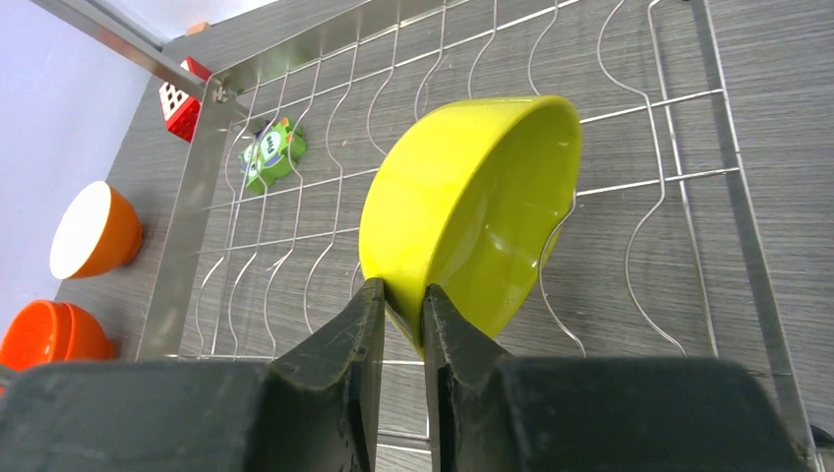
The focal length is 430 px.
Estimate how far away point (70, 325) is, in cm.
41.0
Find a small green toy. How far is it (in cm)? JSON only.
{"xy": [265, 164], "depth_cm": 39.8}
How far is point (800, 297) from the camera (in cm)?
18.8
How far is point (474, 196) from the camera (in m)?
0.201
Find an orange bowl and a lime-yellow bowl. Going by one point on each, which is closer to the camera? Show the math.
Orange bowl: pixel (96, 241), depth ≈ 45.1 cm
Lime-yellow bowl: pixel (499, 162), depth ≈ 19.3 cm
Comparison: 19.3 < 45.1
Answer: lime-yellow bowl
